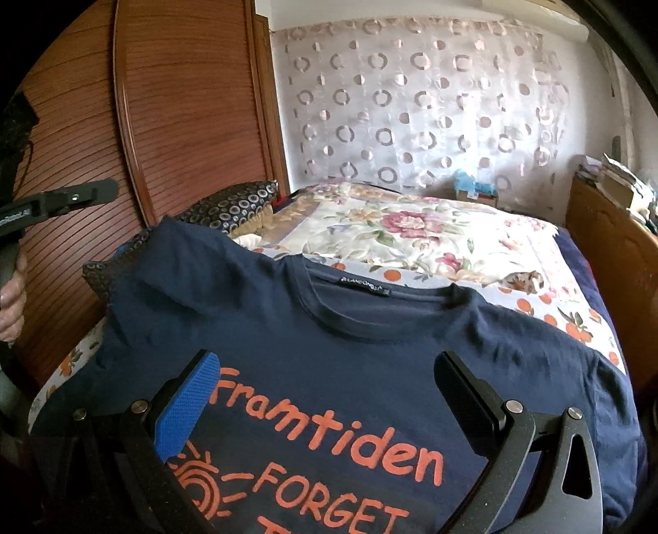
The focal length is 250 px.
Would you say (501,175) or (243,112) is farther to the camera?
(501,175)

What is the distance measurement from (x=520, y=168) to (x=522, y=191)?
16.6cm

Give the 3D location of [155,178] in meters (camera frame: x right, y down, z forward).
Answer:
(-0.578, -0.388, 0.726)

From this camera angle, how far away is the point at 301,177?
2190mm

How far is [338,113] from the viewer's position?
173.5 cm

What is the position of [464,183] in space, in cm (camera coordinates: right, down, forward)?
(94.1, -73.0, 151.9)

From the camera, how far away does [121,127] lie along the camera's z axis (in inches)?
20.75

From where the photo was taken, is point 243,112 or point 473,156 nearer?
point 243,112

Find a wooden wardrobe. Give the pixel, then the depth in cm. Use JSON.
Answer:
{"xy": [164, 123], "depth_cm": 66.8}

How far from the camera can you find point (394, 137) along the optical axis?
5.498ft

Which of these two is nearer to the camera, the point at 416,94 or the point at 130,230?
the point at 130,230

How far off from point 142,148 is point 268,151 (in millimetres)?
706

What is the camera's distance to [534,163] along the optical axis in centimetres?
127.8

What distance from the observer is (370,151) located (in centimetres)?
181.1

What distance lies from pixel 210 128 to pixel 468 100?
64.63 inches

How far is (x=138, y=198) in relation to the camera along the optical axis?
27.21 inches

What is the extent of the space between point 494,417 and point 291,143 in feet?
7.88

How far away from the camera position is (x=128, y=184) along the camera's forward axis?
2.131 ft

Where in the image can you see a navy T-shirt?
[370, 353]
